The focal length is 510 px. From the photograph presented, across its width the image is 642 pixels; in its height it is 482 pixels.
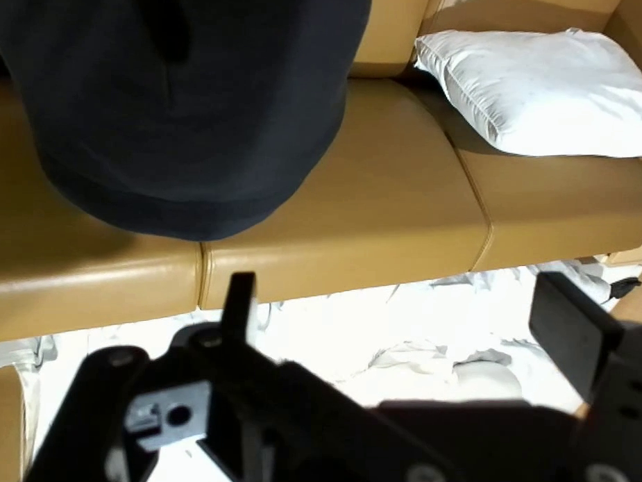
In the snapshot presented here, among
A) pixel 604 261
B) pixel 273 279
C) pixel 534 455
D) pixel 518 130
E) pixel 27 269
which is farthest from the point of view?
pixel 604 261

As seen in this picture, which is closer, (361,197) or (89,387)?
(89,387)

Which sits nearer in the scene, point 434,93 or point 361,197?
point 361,197

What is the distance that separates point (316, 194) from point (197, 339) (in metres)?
0.788

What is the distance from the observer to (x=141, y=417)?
0.104 m

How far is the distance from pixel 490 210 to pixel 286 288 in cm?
47.7

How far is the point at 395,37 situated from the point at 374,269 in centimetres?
55.8

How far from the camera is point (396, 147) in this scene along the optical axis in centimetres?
105.1

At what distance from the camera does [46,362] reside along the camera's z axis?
0.911 meters

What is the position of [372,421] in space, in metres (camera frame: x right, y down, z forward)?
(0.008, 0.029, 0.083)

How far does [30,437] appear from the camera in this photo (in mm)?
819

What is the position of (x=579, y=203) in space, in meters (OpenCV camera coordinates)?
(0.596, -0.087, 1.196)

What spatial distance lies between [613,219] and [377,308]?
60.9 centimetres

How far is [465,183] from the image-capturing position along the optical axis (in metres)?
1.078

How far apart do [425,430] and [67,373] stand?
39.72 inches

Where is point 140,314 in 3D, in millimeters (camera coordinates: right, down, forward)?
(-282, 115, 785)

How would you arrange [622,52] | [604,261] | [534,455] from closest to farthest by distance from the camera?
1. [534,455]
2. [622,52]
3. [604,261]

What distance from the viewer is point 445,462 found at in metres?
0.073

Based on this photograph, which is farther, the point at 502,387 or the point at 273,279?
the point at 502,387

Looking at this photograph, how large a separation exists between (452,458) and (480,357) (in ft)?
5.909

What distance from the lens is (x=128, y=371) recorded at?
0.335ft

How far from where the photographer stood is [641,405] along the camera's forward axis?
8.9 cm

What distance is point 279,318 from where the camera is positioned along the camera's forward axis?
122.1 centimetres
